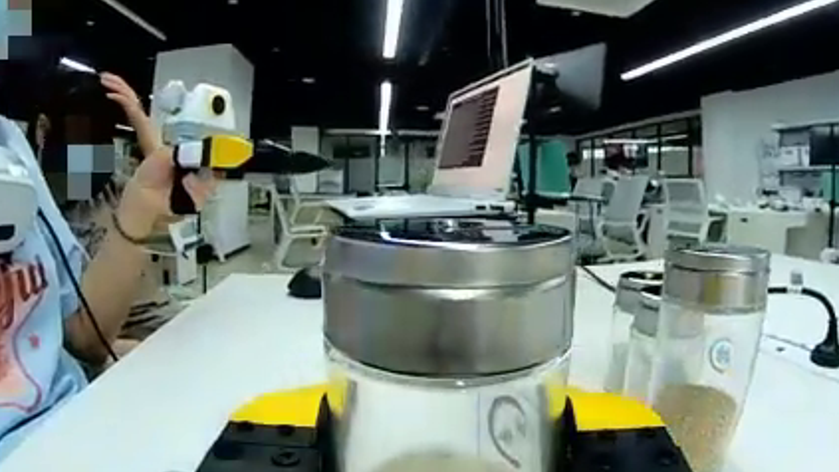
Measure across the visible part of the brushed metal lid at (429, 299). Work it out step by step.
True size ≈ 5.0 cm
Edges: (324, 299), (572, 299)
Size in pixels = 572 - 324 = 248 px
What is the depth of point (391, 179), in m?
4.934
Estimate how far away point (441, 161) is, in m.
0.922
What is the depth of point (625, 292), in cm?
26.6
